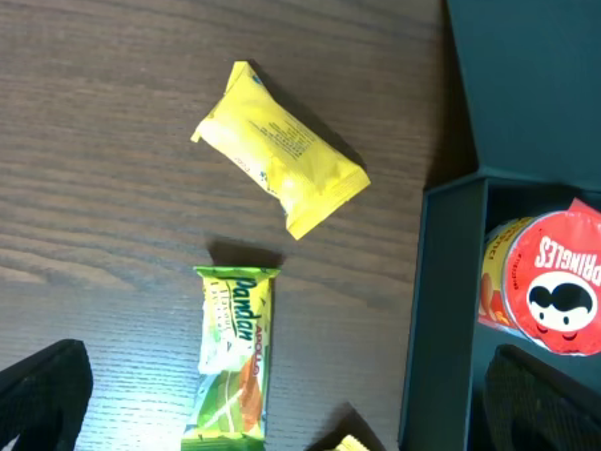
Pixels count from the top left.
- Is the robot's tool lined up with the yellow Apollo packet @ 301,170, allowing 5 centimetres of error?
- Yes
- How far are the pincers' tips from the can in centimeters? Reply in plain English.
- 17.9 centimetres.
- Measure how far the green packet @ 226,423 sits above or below the gripper's centerline in the wrist view. (Unit: centimeters) Reply in plain English.
- Estimate: 16.6 centimetres down.
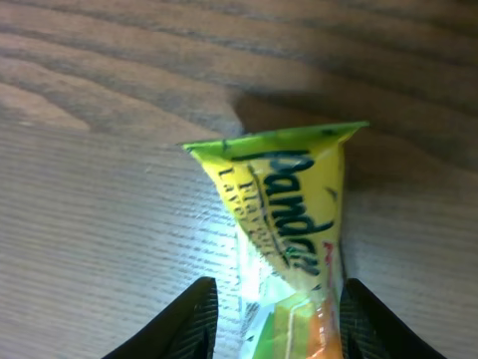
- Is the robot's tool lined up with the yellow packet, allowing 1.8 centimetres of error?
- No
